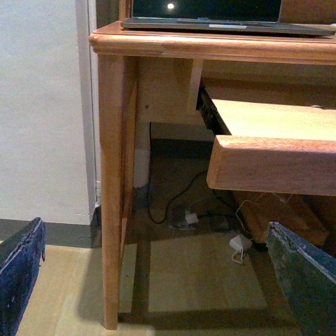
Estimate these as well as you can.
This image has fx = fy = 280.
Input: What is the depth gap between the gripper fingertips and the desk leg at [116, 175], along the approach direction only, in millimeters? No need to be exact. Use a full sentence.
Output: The forward offset of the desk leg at [116, 175] from the gripper's fingertips along the gripper's pointing direction is 355 millimetres.
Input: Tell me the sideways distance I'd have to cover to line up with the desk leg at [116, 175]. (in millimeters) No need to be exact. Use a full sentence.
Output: For the fingers to line up with the desk leg at [116, 175], the hand should shift 35 millimetres to the left.
